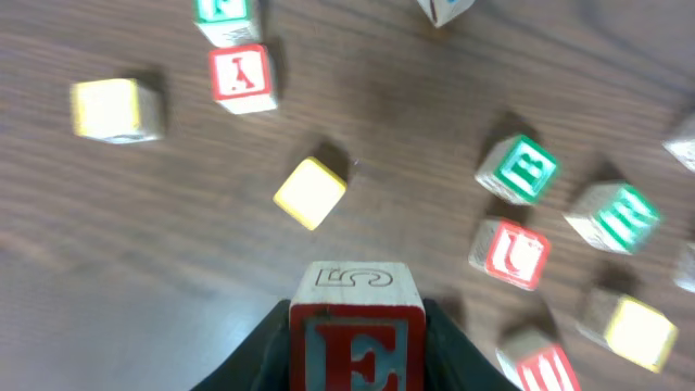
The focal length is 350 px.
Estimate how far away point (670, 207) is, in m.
0.235
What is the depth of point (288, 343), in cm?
8.1
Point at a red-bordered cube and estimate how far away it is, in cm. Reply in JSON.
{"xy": [510, 250], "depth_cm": 20.1}
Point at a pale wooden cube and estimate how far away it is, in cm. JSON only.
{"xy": [621, 324], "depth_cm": 20.1}
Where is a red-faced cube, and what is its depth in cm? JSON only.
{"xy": [355, 307], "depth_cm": 7.5}
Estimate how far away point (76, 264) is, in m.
0.230
